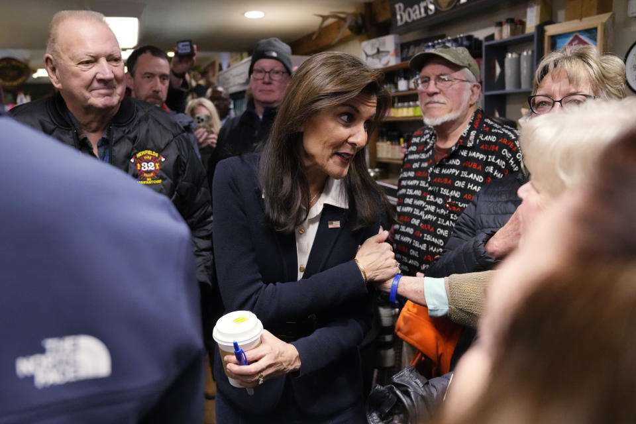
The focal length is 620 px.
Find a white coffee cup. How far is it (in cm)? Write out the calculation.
Location: (236, 332)
Opposite edges: (225, 374), (245, 311)
Size in the image = √((245 - 225)² + (374 - 311)²) = 66 px
Real size ≈ 11.6 cm
Distance from the camera = focal length × real size / size in the image = 620 × 11.6 / 66 = 109.0 cm
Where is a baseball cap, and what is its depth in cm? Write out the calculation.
Location: (448, 55)
Opposite edges: (412, 57), (476, 62)
Size in the image = √((476 - 412)² + (62 - 57)²) = 64 px
Real size ≈ 20.1 cm
Distance from the camera = focal length × real size / size in the image = 620 × 20.1 / 64 = 194.7 cm
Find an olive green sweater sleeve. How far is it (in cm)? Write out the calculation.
Location: (467, 296)
Opposite edges: (460, 323), (473, 272)
Size in the image = √((473 - 460)² + (323 - 272)²) = 53 px
Real size ≈ 10.2 cm
Distance from the camera = focal length × real size / size in the image = 620 × 10.2 / 53 = 119.3 cm
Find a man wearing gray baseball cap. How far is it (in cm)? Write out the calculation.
Location: (444, 181)
Opposite edges: (421, 358), (463, 48)
Size in the image = √((463 - 421)² + (358 - 48)²) = 313 px
Real size ≈ 91.5 cm
Distance from the camera = focal length × real size / size in the image = 620 × 91.5 / 313 = 181.2 cm
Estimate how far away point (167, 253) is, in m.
0.643
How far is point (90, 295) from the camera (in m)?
0.615
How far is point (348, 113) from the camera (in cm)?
125.8
